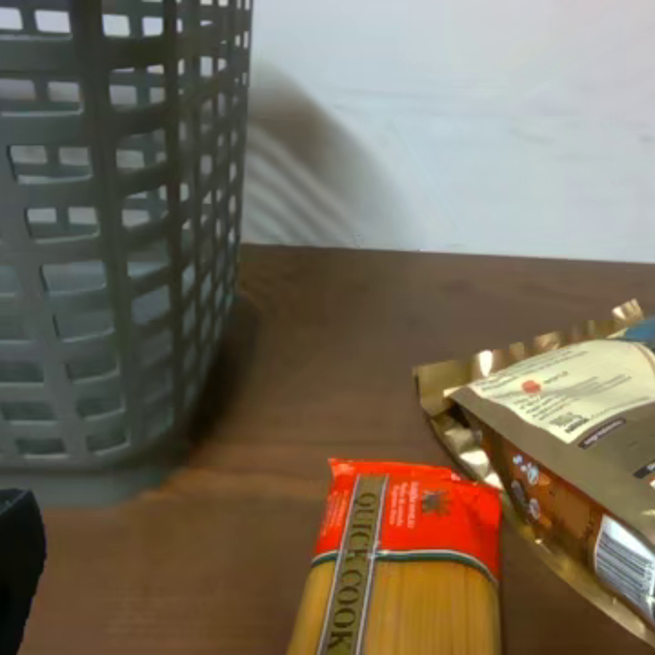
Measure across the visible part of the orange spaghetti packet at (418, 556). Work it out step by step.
Actual size ≈ 8.2 cm
Opposite edges: (313, 556), (497, 556)
Size in pixels = 497 - 313 = 184 px
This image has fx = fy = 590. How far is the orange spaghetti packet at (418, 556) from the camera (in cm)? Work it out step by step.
Distance = focal length * actual size / size in pixels = 590 * 8.2 / 184 = 26.3 cm
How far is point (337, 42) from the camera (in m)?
0.53
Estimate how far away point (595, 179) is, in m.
0.60
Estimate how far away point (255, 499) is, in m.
0.33
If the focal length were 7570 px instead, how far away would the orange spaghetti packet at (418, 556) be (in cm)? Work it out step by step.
Distance = focal length * actual size / size in pixels = 7570 * 8.2 / 184 = 337.4 cm
